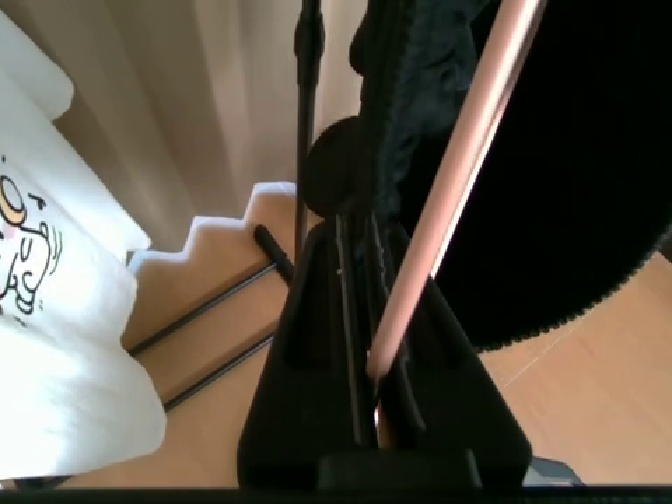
- how much further back is the surface at (671,382) compared to the surface at (42,118)
[m] Reply in plain English.
- About 0.71 m.
- how much further back is the surface at (632,353) compared to the surface at (119,401)
[m] Reply in plain English.
- About 0.64 m.
- how much further back is the surface at (606,342) compared to the surface at (227,476)
[m] Reply in plain English.
- About 0.24 m.
- Depth estimate for the surface at (592,335), please. [m] Reply in plain English.
- Around 1.29 m.
- Give me the direct distance from the surface at (227,476) to the surface at (119,401). [m] Reply in plain English.
- It's about 0.51 m.
- Find the distance between the surface at (606,342) and the surface at (42,118). [m] Reply in plain English.
- That's roughly 1.39 m.
